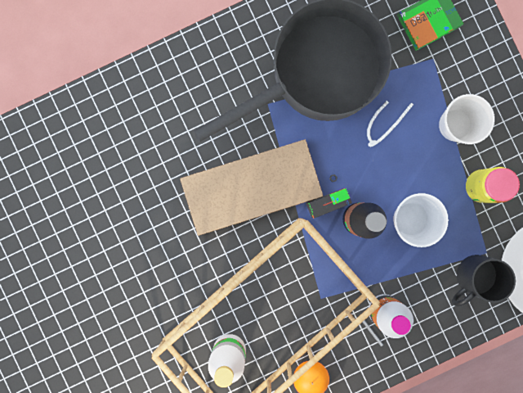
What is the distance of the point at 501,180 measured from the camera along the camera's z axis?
137.2 cm

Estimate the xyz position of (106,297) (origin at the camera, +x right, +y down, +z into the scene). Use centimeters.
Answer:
(-28.2, 18.4, 150.9)

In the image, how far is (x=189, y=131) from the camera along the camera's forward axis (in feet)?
4.957

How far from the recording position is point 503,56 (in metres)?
1.512

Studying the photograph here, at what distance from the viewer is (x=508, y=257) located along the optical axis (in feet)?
4.894

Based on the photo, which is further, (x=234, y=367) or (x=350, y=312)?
(x=350, y=312)

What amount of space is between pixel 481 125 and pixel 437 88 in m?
0.115

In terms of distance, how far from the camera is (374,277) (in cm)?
150.9

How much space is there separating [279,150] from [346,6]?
27.4 cm

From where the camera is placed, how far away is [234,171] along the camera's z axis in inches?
58.10

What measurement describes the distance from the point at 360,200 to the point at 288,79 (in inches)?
10.10

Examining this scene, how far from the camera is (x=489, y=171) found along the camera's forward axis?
4.563 feet

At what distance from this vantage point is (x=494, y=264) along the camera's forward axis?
4.868ft

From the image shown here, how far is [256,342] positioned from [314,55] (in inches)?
21.00

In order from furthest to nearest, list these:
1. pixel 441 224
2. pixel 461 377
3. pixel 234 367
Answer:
pixel 461 377, pixel 441 224, pixel 234 367

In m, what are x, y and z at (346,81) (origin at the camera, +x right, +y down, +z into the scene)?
(0.156, -0.209, 1.507)

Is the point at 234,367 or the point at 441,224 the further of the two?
the point at 441,224

